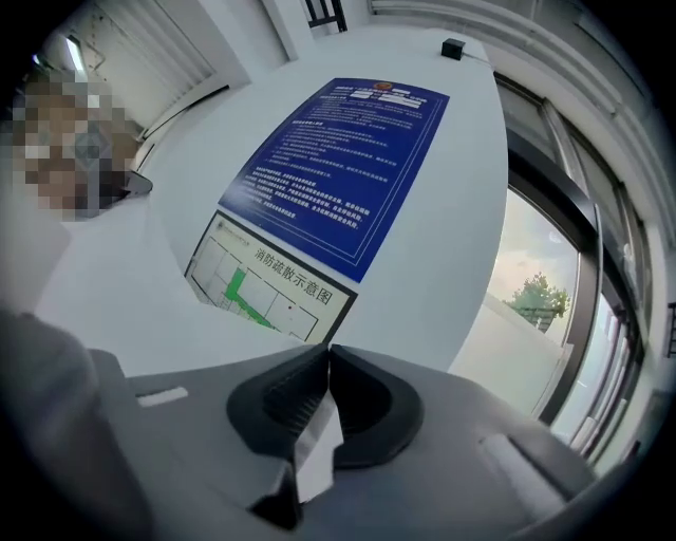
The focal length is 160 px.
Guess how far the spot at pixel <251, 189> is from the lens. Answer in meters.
0.240 m

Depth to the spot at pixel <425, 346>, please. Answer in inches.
6.1 in

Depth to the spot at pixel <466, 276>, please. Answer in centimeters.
15.6 cm

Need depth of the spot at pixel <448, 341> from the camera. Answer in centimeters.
14.9 cm

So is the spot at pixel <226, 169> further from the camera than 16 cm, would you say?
yep

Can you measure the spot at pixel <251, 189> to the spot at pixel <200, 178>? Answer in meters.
0.248 m

